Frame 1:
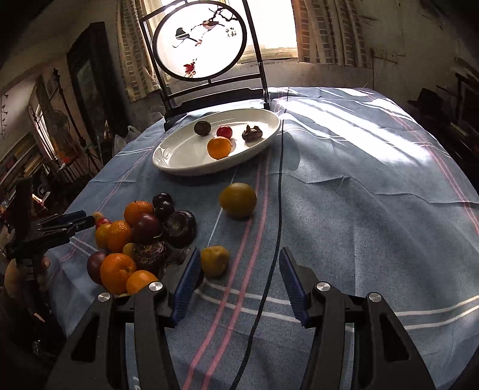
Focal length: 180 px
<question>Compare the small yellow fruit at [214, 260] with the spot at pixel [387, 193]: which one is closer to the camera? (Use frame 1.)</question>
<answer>small yellow fruit at [214, 260]</answer>
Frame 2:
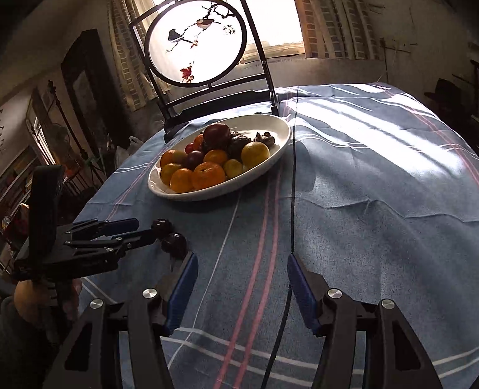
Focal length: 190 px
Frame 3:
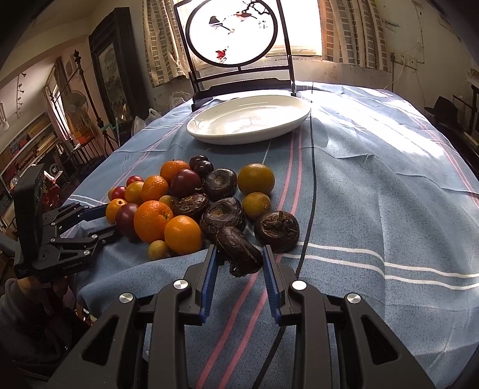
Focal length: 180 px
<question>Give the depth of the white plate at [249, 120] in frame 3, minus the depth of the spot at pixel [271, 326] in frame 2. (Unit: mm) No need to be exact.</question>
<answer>254</answer>
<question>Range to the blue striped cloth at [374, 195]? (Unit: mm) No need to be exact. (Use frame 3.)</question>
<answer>171</answer>
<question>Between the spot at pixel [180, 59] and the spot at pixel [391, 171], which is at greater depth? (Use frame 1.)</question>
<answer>spot at pixel [180, 59]</answer>
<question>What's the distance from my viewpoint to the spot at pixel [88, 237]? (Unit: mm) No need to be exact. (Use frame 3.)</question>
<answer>153</answer>
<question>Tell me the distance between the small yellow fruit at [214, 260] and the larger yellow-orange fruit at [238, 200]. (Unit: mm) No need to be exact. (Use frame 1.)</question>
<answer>68</answer>
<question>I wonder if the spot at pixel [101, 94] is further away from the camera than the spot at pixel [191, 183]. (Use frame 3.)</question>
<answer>Yes.</answer>
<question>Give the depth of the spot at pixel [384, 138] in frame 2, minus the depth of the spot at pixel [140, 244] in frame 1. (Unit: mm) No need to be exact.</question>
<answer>69</answer>
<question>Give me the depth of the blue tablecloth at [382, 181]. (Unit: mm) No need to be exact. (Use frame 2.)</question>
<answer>188</answer>
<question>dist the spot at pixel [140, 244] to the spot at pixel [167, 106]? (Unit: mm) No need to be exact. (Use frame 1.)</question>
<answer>554</answer>
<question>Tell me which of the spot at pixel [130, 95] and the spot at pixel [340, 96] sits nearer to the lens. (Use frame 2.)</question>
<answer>spot at pixel [340, 96]</answer>
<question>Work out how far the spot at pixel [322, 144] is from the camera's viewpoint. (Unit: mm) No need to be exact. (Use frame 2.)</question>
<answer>271</answer>
